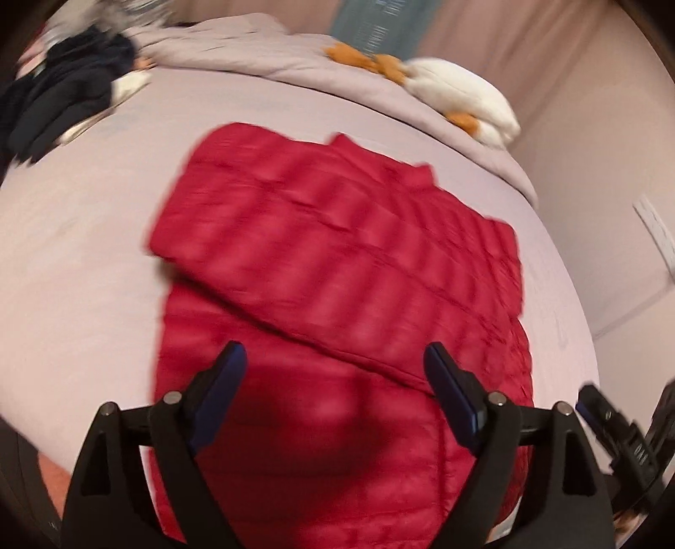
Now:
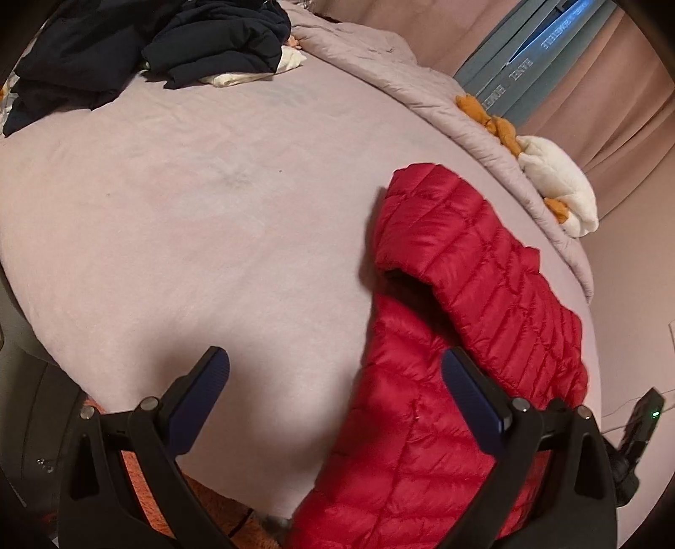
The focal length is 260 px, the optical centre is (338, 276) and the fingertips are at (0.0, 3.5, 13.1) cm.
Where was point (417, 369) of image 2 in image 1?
[205, 351]
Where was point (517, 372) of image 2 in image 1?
[377, 337]
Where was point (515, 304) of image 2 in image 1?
[351, 244]
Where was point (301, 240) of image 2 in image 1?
[106, 257]
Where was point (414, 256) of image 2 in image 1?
[159, 231]
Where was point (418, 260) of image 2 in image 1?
[162, 234]
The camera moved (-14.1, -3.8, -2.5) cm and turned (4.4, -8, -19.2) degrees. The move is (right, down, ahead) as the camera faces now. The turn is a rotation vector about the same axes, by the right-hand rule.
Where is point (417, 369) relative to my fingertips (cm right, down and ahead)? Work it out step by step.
Match in image 1: (205, 351)
Lens distortion: too large to triangulate
Estimated depth ≈ 18.7 cm
Right of the camera ≈ 6.2 cm
Down from the camera ≈ 7.2 cm
Offset = (right, down, depth) - fingertips = (6.2, 7.2, 18.7) - (0.0, 3.5, 13.1) = (6.2, 3.7, 5.6) cm
Would closing now pinch that exact spot? no
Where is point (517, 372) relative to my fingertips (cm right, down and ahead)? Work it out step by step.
Match in image 1: (377, 337)
Lens distortion: too large to triangulate
Estimated depth ≈ 20.0 cm
Right of the camera ≈ 17.9 cm
Down from the camera ≈ 9.5 cm
Offset = (right, down, depth) - fingertips = (17.9, 9.5, 20.0) - (0.0, 3.5, 13.1) = (17.9, 6.0, 6.9) cm
Would closing now pinch that exact spot? no
